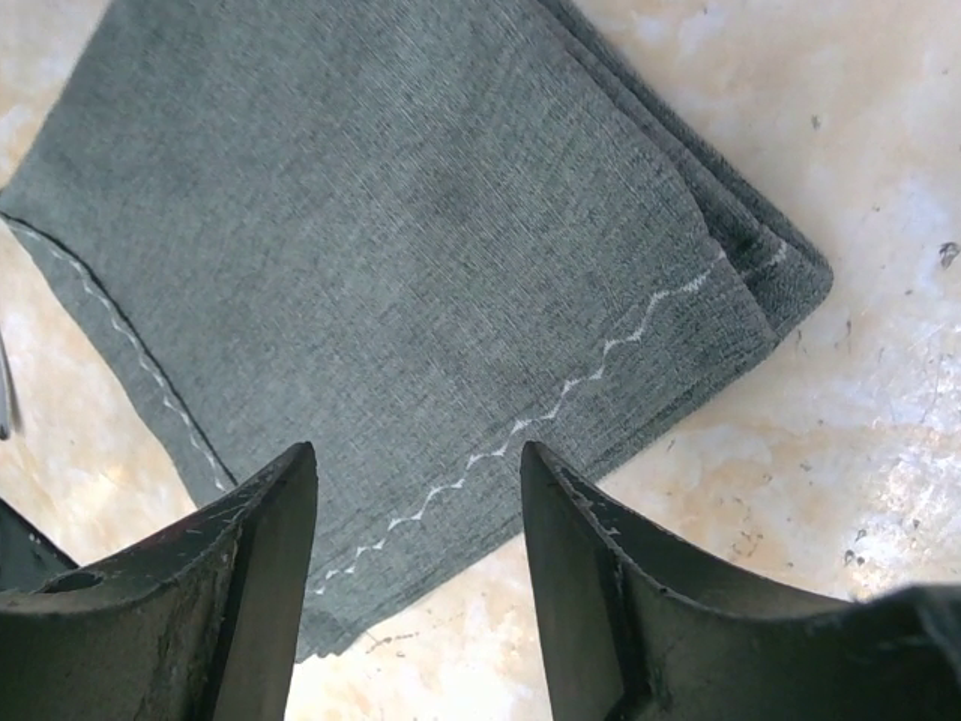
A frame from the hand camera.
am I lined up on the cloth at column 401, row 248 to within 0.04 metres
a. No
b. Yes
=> b
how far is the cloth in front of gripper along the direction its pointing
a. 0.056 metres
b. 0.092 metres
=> b
